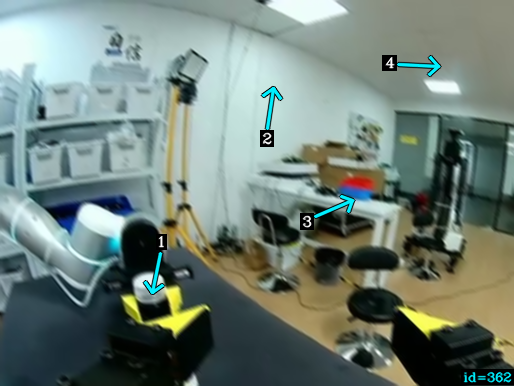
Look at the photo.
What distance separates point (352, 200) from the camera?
Approx. 1.94 meters
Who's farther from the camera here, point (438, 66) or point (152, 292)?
Point (438, 66)
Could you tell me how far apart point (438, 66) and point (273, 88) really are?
Approx. 2.37 meters
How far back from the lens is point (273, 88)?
Approx. 3.00 meters
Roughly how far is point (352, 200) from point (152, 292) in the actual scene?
Approx. 1.90 meters
